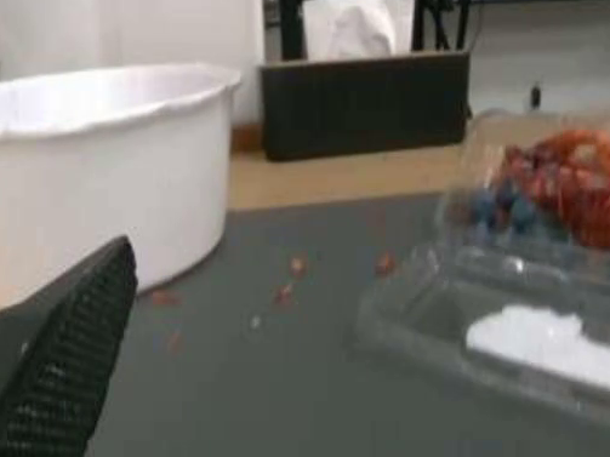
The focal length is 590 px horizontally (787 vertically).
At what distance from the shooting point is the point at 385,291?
0.335 meters

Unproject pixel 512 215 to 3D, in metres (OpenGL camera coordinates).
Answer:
(0.137, 0.007, -0.387)

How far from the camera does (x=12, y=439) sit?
0.081m

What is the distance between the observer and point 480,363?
280 mm

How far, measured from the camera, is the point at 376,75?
2.033 ft

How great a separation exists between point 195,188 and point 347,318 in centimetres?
12.0

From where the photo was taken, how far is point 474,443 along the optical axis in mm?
245

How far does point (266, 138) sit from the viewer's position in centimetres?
62.8

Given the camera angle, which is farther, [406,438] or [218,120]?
[218,120]

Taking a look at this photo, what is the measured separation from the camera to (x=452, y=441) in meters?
0.247

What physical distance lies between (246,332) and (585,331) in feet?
0.595

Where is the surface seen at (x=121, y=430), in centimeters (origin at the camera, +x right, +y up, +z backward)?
(-8.1, -6.7, -26.7)

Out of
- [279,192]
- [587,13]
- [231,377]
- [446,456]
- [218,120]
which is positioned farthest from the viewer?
[587,13]

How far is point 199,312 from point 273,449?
0.120 meters

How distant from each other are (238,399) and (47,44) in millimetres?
524

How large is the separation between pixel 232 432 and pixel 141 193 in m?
0.137

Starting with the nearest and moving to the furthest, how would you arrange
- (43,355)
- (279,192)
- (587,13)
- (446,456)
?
(43,355)
(446,456)
(279,192)
(587,13)

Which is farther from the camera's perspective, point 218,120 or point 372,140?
point 372,140

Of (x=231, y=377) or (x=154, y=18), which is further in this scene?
(x=154, y=18)

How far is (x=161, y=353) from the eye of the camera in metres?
0.319

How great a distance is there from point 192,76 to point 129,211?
0.561 ft

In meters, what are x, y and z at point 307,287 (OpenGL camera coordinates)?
(0.002, -0.028, -0.375)

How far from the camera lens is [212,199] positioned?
40.8 centimetres
